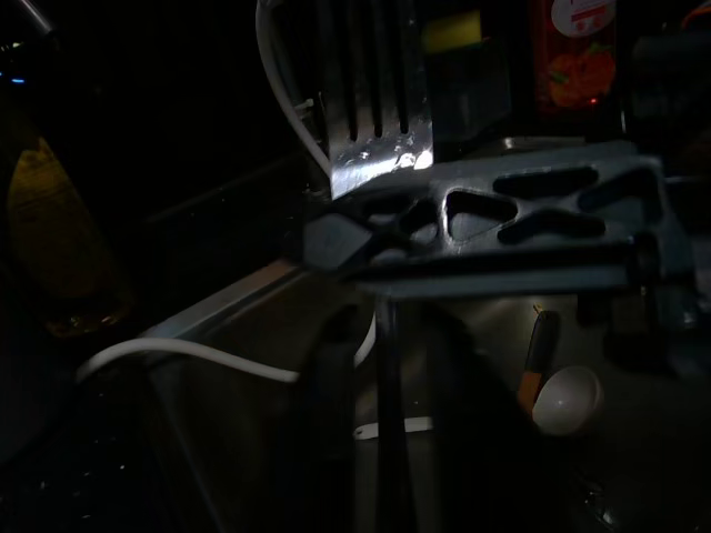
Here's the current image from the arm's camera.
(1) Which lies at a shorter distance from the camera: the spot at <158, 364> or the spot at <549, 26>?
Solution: the spot at <158, 364>
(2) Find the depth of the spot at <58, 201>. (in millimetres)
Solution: 360 millimetres
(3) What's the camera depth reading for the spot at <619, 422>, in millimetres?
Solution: 411 millimetres
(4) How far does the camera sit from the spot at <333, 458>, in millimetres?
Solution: 71 millimetres
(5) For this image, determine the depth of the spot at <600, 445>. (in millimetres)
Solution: 400 millimetres
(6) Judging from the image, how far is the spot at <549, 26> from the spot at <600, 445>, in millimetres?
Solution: 467 millimetres
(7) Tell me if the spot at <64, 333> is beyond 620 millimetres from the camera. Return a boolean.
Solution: false
